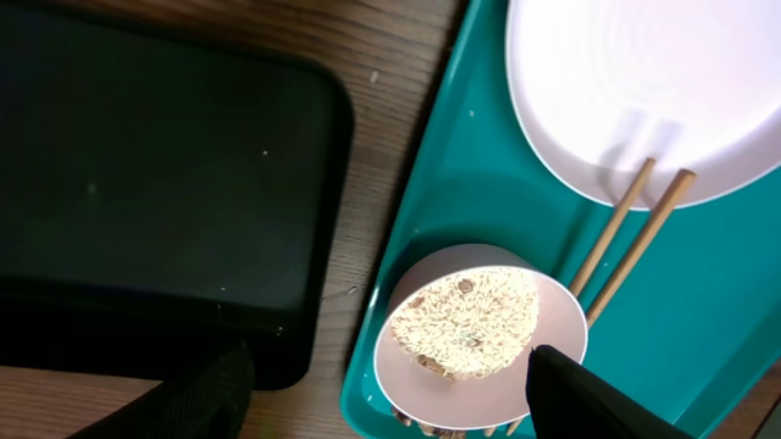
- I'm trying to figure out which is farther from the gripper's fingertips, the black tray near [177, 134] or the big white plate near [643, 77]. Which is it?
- the big white plate
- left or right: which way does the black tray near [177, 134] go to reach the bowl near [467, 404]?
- right
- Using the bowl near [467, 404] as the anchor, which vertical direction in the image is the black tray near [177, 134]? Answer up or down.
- up
